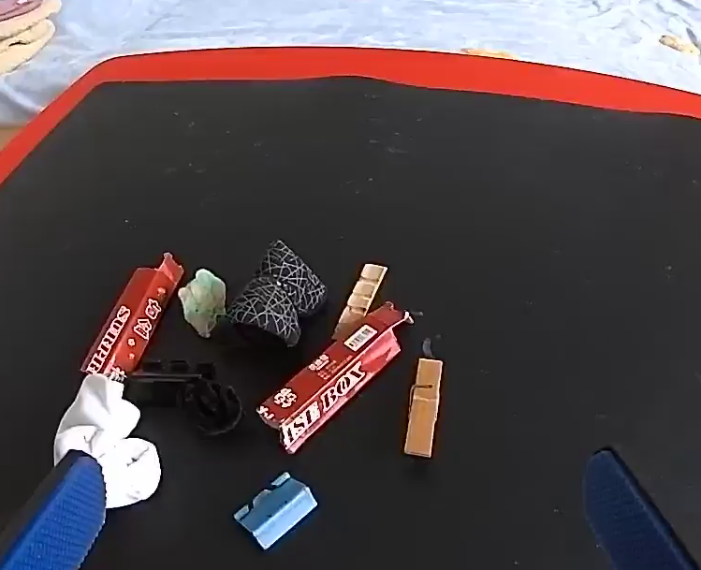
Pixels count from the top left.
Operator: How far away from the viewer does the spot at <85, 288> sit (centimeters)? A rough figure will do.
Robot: It's 34 cm away.
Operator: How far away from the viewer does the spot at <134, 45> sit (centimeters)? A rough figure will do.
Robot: It's 77 cm away.
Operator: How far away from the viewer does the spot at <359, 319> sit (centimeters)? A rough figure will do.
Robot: It's 31 cm away.
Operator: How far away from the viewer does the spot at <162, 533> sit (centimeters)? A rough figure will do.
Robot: It's 23 cm away.
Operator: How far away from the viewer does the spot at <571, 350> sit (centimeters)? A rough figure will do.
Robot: It's 29 cm away.
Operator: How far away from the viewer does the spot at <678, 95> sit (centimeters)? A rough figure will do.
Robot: It's 48 cm away.
